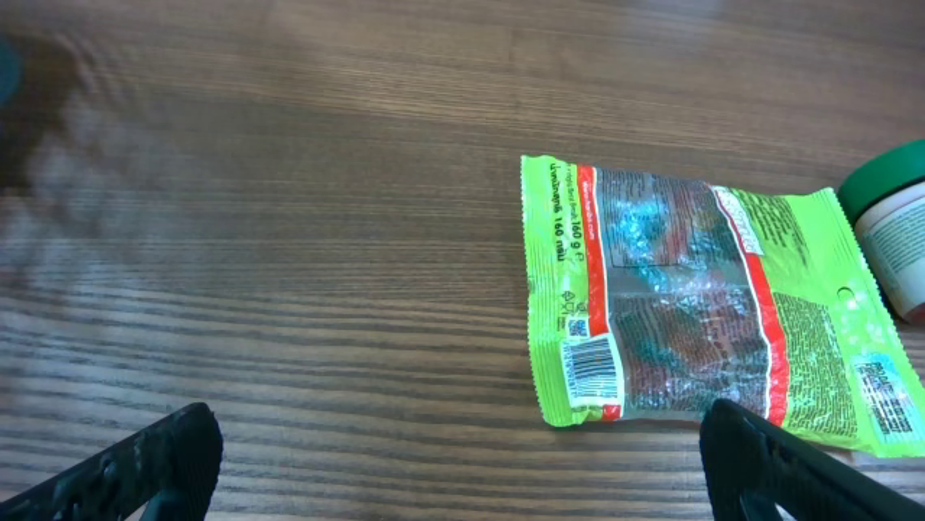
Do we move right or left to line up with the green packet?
right
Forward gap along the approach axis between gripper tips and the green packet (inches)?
4 inches
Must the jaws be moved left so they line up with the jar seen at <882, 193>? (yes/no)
no
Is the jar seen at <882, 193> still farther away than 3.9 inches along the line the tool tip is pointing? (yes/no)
yes
